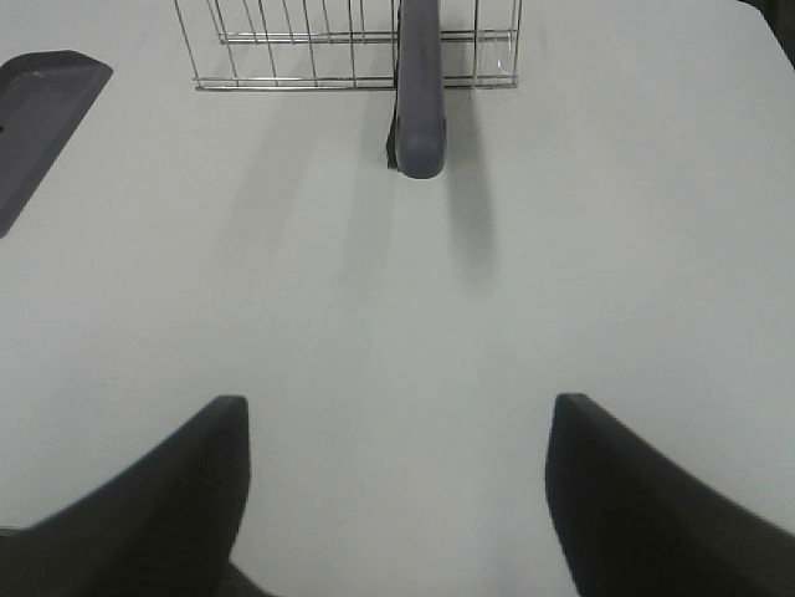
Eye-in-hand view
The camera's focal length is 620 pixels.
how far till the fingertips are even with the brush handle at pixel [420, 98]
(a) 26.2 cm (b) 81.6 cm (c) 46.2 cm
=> a
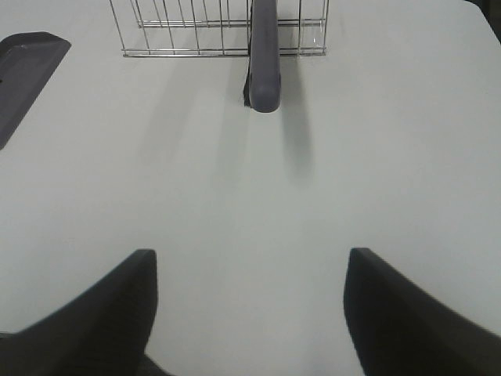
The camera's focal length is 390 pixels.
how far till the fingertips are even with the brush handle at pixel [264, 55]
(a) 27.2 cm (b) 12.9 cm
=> a
